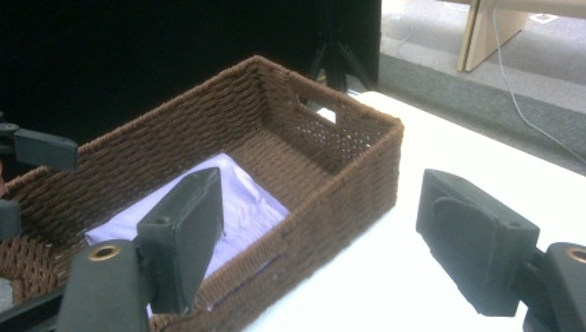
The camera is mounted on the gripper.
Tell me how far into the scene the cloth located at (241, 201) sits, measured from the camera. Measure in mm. 367 mm
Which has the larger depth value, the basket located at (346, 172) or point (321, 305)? Point (321, 305)
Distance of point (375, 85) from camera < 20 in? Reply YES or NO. NO
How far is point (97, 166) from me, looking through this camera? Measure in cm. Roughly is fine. 38 cm
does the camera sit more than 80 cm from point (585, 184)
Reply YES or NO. NO
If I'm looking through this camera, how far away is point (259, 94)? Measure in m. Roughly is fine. 0.47 m
